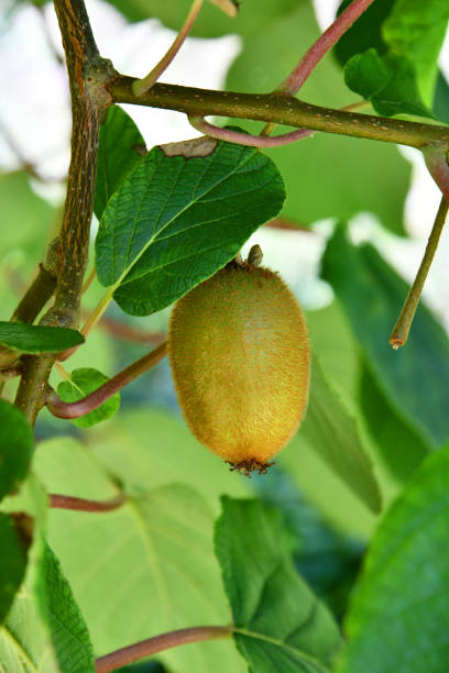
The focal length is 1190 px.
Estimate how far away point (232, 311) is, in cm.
34.3
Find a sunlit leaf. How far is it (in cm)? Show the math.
Pixel: (270, 594)
Opposite edges: (226, 497), (307, 671)
Span in the image = √((307 − 226)² + (671 − 497)²) = 192 px
True span ≈ 7.1 cm
Distance from the camera = focal length × true span / span in the image = 1190 × 7.1 / 192 = 44.0 cm
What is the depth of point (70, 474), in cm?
55.6
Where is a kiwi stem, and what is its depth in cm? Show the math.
Pixel: (160, 646)
Opposite edges: (96, 664), (230, 626)
Span in the image = √((230 − 96)² + (664 − 626)²) = 139 px
True span ≈ 4.4 cm
Distance from the camera = focal length × true span / span in the image = 1190 × 4.4 / 139 = 37.7 cm
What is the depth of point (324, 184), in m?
0.61
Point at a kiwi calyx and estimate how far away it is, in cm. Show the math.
Pixel: (250, 466)
Opposite edges: (229, 467), (274, 464)
Span in the image = √((274 − 229)² + (467 − 464)²) = 45 px
True span ≈ 1.3 cm
Distance from the camera = focal length × true span / span in the image = 1190 × 1.3 / 45 = 34.4 cm
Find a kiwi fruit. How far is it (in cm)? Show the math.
Pixel: (241, 363)
Opposite edges: (237, 257), (248, 473)
Span in the image = √((248 − 237)² + (473 − 257)²) = 216 px
True span ≈ 6.2 cm
Distance from the camera = focal length × true span / span in the image = 1190 × 6.2 / 216 = 34.2 cm
